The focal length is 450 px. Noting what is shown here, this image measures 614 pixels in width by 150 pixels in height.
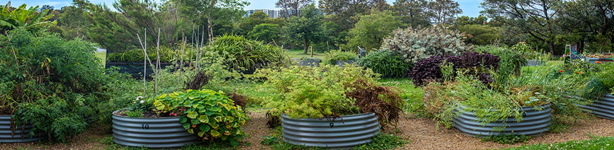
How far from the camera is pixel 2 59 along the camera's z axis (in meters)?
4.63

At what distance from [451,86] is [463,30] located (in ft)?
105

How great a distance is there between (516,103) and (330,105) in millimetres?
2022

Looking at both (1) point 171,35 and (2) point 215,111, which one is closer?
(2) point 215,111

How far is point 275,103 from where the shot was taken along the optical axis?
4.62m

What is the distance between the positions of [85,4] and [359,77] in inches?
1188

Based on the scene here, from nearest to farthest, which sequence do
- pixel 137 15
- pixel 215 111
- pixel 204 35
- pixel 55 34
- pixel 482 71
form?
pixel 215 111 < pixel 55 34 < pixel 482 71 < pixel 137 15 < pixel 204 35

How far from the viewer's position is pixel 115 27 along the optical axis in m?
26.4

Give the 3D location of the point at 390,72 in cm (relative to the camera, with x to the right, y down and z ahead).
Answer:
(227, -6, 1234)

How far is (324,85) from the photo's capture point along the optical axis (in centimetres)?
478

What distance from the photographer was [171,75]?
605cm

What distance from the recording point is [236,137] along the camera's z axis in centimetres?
454

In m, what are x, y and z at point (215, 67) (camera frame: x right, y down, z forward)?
(-1.23, -0.10, 6.13)

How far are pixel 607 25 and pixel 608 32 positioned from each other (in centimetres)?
67

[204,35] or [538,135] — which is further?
[204,35]

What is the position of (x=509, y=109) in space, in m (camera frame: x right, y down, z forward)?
(2.11, 0.36, 4.73)

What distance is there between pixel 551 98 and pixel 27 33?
19.1ft

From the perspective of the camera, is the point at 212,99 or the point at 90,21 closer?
the point at 212,99

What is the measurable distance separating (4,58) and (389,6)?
44539mm

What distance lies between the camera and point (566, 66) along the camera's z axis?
710 cm

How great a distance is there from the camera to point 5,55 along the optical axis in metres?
4.58

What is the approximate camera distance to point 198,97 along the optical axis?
4.47m

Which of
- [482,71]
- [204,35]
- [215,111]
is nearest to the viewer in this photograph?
[215,111]
